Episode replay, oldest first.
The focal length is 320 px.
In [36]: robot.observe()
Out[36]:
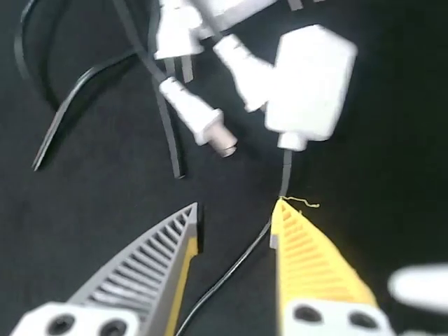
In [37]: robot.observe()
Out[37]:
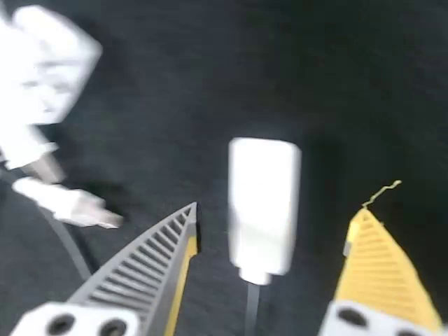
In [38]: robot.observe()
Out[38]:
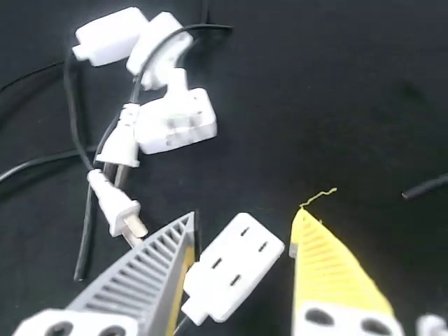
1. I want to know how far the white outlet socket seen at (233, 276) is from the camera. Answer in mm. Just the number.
156
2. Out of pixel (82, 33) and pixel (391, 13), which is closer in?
pixel (82, 33)
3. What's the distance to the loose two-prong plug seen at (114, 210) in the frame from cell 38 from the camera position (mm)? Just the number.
172
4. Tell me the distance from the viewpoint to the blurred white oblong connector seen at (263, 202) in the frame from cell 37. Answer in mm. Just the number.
121
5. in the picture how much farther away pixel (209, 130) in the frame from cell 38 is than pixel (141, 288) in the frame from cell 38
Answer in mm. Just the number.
115
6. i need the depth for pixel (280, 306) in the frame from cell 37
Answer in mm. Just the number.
145
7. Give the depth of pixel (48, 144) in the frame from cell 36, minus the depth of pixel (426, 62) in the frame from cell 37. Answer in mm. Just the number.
68
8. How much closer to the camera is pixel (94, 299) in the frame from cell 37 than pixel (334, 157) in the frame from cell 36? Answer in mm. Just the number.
84
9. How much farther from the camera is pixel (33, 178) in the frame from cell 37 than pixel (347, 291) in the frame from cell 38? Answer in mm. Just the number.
80
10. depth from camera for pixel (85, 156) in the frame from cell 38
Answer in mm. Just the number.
195
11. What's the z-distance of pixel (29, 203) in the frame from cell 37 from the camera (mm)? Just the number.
174
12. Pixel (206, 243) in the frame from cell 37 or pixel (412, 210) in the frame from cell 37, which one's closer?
pixel (412, 210) in the frame from cell 37
